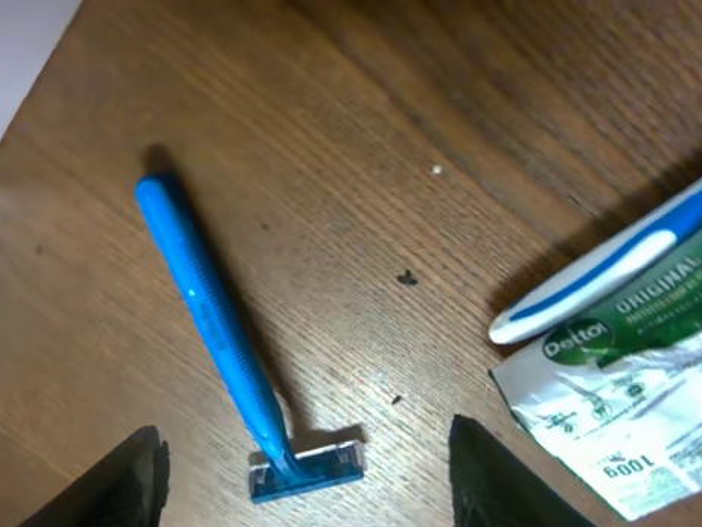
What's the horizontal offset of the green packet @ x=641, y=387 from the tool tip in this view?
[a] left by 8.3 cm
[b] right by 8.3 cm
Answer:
[b]
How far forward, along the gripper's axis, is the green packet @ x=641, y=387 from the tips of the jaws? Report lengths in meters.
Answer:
0.021 m.
